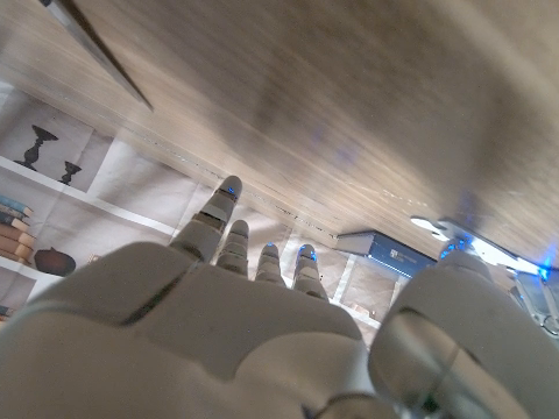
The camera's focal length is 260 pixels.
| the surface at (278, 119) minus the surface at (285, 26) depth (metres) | 0.051 |
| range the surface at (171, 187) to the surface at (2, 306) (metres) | 0.377 |
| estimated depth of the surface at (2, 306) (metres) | 0.582 |
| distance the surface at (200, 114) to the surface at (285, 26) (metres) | 0.111 |
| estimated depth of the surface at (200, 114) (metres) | 0.164 |
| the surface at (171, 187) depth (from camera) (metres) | 0.633 |
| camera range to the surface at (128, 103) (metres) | 0.227 |
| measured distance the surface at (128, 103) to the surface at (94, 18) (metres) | 0.123 |
